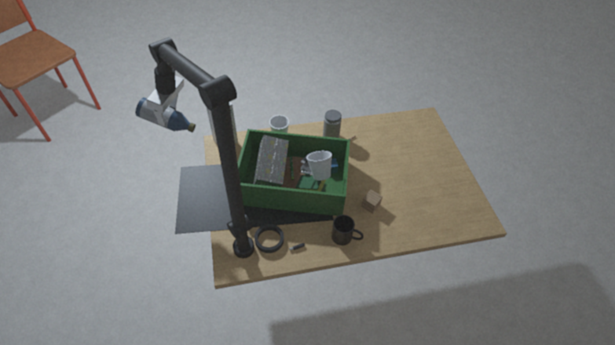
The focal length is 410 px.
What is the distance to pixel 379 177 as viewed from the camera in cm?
155.8

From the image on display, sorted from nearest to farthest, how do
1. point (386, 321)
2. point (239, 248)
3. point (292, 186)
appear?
1. point (239, 248)
2. point (292, 186)
3. point (386, 321)

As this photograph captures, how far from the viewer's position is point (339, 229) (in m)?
1.407

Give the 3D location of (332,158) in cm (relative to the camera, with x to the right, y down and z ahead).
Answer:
(9.5, -5.2, 155.0)

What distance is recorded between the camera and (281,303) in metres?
2.047

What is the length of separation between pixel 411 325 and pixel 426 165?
0.865 metres

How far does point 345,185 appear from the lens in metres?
1.377

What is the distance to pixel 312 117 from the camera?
2.889m

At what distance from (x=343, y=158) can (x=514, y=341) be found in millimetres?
1269

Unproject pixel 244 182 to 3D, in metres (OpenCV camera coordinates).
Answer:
(-0.231, 0.036, 1.521)

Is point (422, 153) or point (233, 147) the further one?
point (422, 153)

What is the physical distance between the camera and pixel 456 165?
5.274 ft

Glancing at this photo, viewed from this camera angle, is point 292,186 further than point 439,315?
No

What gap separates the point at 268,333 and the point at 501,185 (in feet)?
5.451

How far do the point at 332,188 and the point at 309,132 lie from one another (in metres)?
0.299

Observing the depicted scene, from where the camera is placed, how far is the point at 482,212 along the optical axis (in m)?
1.469

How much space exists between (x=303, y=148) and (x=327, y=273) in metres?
0.863

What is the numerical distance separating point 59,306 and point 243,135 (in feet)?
4.211

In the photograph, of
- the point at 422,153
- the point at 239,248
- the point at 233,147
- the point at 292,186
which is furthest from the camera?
the point at 422,153

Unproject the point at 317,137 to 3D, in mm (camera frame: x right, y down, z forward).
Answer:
(38, -128, 1511)

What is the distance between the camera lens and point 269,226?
1384 mm

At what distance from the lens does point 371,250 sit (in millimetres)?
1364
